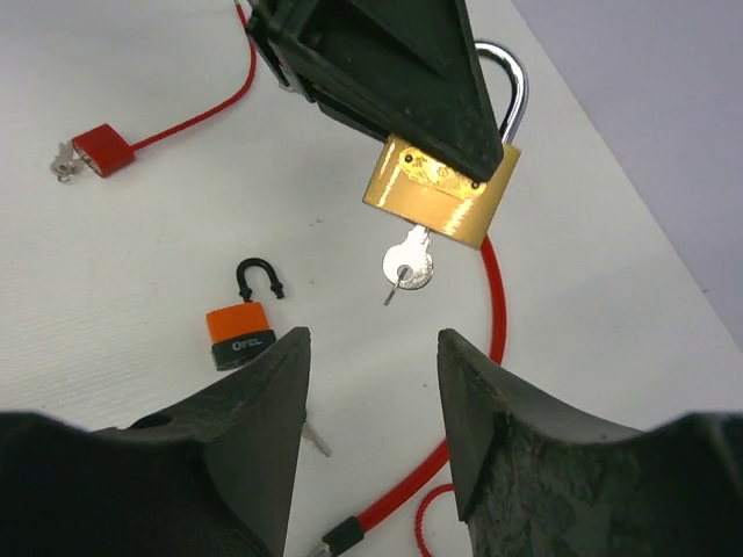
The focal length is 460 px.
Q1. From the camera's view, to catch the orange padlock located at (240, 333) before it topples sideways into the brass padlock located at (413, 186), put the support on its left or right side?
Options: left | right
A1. right

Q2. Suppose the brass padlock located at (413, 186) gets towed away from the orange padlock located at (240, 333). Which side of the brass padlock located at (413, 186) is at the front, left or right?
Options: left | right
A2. right

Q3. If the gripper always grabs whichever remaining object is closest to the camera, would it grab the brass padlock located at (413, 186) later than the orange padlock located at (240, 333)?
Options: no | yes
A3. no

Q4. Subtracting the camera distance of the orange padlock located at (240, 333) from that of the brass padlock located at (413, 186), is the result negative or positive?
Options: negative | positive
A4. negative

